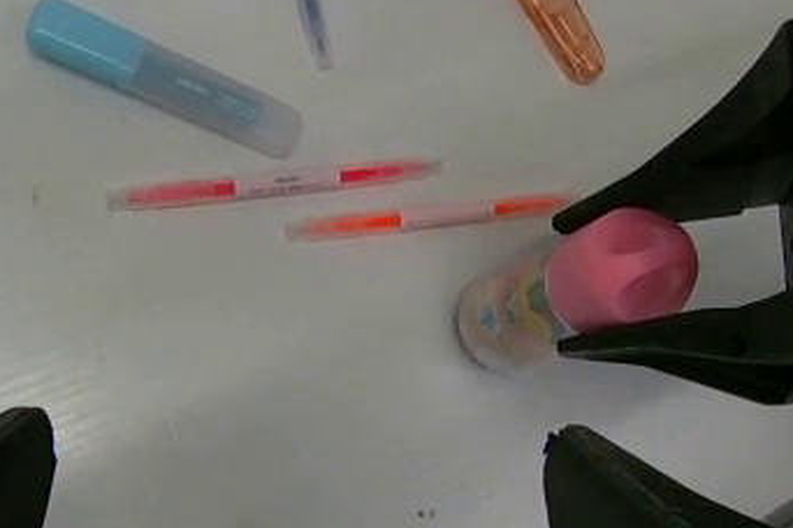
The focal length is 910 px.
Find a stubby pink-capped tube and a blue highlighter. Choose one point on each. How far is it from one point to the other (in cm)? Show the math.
Stubby pink-capped tube: pixel (624, 269), depth ≈ 30.5 cm
Blue highlighter: pixel (68, 33), depth ≈ 36.5 cm
Offset across the image ≈ 22.7 cm
Depth offset = 36.5 - 30.5 = 6.0 cm
Distance = √(offset across the image² + depth offset²) = √(22.7² + 6.0²) = 23.5 cm
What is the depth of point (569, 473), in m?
0.13
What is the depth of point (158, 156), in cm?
38.6
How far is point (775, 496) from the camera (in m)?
0.46
